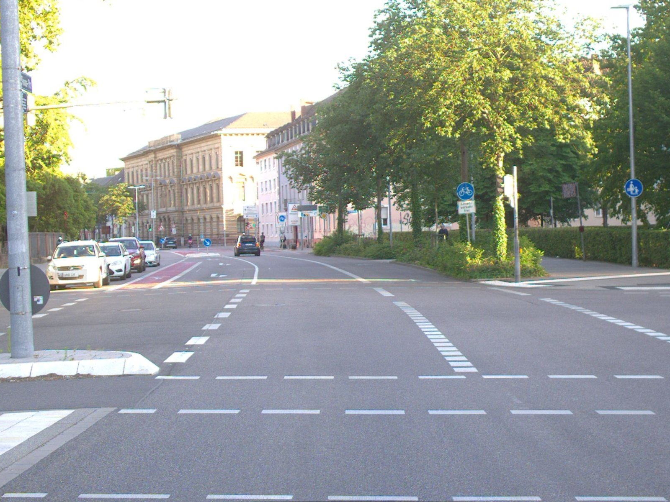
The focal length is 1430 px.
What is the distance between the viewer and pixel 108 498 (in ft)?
27.2

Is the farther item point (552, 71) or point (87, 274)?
point (87, 274)

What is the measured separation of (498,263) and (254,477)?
3542cm

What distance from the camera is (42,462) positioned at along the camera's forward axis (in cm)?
954

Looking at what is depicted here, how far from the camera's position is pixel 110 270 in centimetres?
4910

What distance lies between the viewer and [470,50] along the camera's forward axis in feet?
144

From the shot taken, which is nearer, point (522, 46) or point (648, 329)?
point (648, 329)

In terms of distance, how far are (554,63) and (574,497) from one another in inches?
1356

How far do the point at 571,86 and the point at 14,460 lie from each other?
3595 cm

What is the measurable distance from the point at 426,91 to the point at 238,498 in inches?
1485

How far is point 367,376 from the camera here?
15.5 metres

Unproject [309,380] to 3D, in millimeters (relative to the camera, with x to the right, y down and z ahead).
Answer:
(-264, 1348, 15073)

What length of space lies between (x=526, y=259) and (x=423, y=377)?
28968 millimetres

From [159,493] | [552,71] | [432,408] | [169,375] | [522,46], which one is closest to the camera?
[159,493]

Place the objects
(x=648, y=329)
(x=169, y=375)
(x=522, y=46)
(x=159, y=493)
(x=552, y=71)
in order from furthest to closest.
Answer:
(x=522, y=46) > (x=552, y=71) > (x=648, y=329) > (x=169, y=375) > (x=159, y=493)

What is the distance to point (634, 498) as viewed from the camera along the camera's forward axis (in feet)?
27.3

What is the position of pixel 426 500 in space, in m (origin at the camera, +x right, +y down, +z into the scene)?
(0.52, 1.42, 8.20)

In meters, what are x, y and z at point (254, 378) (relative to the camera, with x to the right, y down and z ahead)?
(-0.85, 1.34, 15.17)

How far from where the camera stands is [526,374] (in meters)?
15.6

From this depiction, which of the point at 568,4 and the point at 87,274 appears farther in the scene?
the point at 87,274

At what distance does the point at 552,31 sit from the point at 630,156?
1188 cm

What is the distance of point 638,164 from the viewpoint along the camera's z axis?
4710 cm

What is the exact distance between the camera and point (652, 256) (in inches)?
1890
